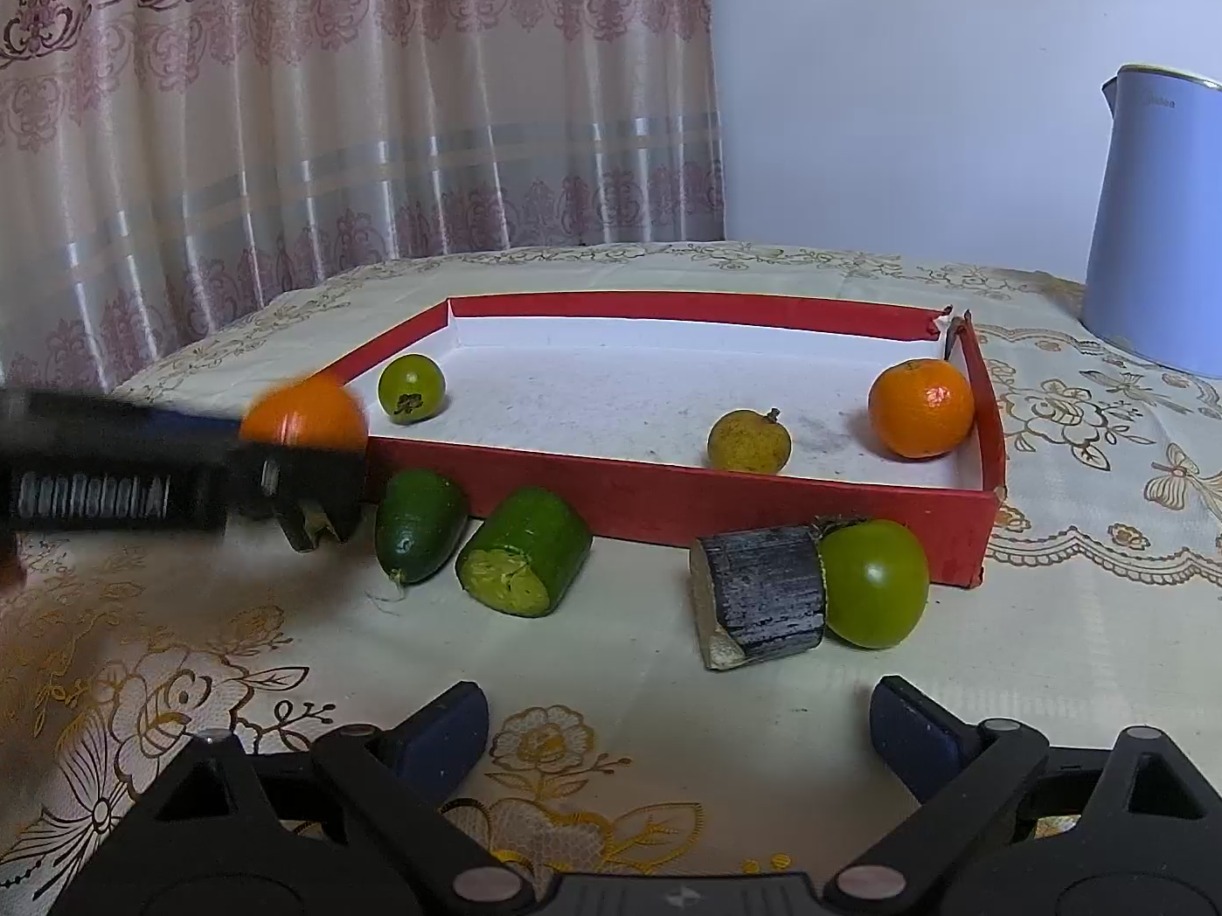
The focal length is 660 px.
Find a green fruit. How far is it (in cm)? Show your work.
Location: (872, 563)
Endpoints: (869, 521), (882, 648)
Apparent size = √((882 - 869)² + (648 - 521)²) = 128 px
True size ≈ 3.5 cm
Depth = focal length · true size / apparent size = 660 · 3.5 / 128 = 18.0 cm
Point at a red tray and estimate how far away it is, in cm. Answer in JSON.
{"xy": [664, 503], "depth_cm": 20.6}
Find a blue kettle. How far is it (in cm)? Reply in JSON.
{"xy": [1178, 290], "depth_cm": 34.8}
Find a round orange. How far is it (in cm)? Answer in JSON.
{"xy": [921, 401], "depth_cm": 24.0}
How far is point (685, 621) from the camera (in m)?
0.19
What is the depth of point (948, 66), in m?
0.85
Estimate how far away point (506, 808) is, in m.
0.14
